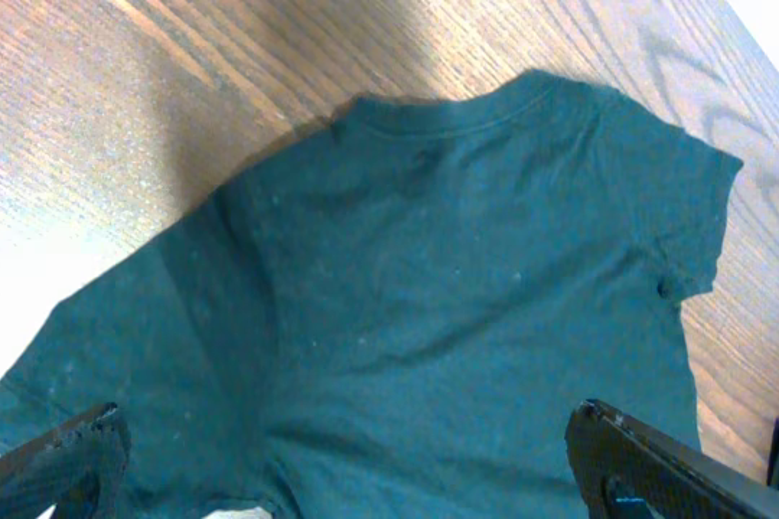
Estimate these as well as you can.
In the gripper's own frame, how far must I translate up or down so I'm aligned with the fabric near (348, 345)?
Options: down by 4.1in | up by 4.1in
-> down by 4.1in
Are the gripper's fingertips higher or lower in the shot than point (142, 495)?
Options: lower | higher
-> higher
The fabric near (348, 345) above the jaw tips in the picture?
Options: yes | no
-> yes
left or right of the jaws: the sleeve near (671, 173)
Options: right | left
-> right
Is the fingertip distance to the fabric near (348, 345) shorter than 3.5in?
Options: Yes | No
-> No
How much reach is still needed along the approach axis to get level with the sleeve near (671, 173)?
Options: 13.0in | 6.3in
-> 13.0in
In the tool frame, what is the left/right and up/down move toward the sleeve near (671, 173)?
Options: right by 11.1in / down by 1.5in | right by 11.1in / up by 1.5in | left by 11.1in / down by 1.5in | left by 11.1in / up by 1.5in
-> right by 11.1in / down by 1.5in
